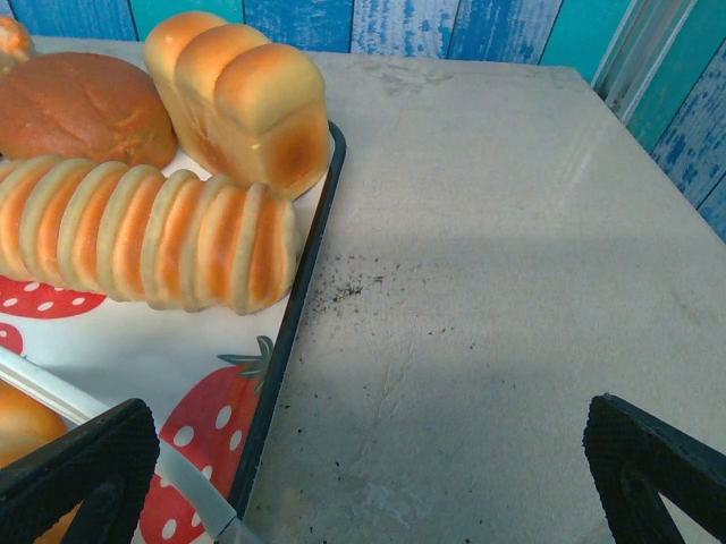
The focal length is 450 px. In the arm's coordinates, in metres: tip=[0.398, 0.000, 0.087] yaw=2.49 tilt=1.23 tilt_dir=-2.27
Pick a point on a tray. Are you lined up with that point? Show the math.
Tray: at (205, 368)
Where the gripper would land if lowered vertically: (344, 516)
Error right in the picture ~ -0.058 m
Error up in the picture ~ 0.051 m
Picture right, in the arm's axes = (cos(yaw), sin(yaw)) = (cos(2.49), sin(2.49)) = (-0.795, 0.606)
Picture up, in the arm's axes = (-sin(yaw), cos(yaw)) = (-0.606, -0.795)
Move = error right * picture right + error up * picture up = -0.058 * (-0.795, 0.606) + 0.051 * (-0.606, -0.795) = (0.015, -0.076) m
New position = tip + move = (0.398, 0.000) + (0.015, -0.076) = (0.413, -0.076) m
Distance to move = sqrt(0.015**2 + (-0.076)**2) = 0.077 m
Lined up (within 0.02 m)? 0.077 >= 0.02, so no
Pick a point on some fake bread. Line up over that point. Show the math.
Fake bread: at (119, 231)
Where the gripper would land if lowered vertically: (344, 516)
Error right in the picture ~ -0.100 m
Error up in the picture ~ 0.095 m
Picture right, in the arm's axes = (cos(yaw), sin(yaw)) = (cos(2.49), sin(2.49)) = (-0.795, 0.606)
Picture up, in the arm's axes = (-sin(yaw), cos(yaw)) = (-0.606, -0.795)
Move = error right * picture right + error up * picture up = -0.100 * (-0.795, 0.606) + 0.095 * (-0.606, -0.795) = (0.022, -0.136) m
New position = tip + move = (0.398, 0.000) + (0.022, -0.136) = (0.420, -0.136) m
Distance to move = sqrt(0.022**2 + (-0.136)**2) = 0.138 m
Lined up before moving (within 0.02 m)? 0.138 >= 0.02, so no
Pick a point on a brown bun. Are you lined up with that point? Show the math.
Brown bun: at (92, 107)
Where the gripper would land if lowered vertically: (344, 516)
Error right in the picture ~ -0.142 m
Error up in the picture ~ 0.177 m
Picture right, in the arm's axes = (cos(yaw), sin(yaw)) = (cos(2.49), sin(2.49)) = (-0.795, 0.606)
Picture up, in the arm's axes = (-sin(yaw), cos(yaw)) = (-0.606, -0.795)
Move = error right * picture right + error up * picture up = -0.142 * (-0.795, 0.606) + 0.177 * (-0.606, -0.795) = (0.006, -0.227) m
New position = tip + move = (0.398, 0.000) + (0.006, -0.227) = (0.404, -0.227) m
Distance to move = sqrt(0.006**2 + (-0.227)**2) = 0.227 m
Lined up (within 0.02 m)? 0.227 >= 0.02, so no
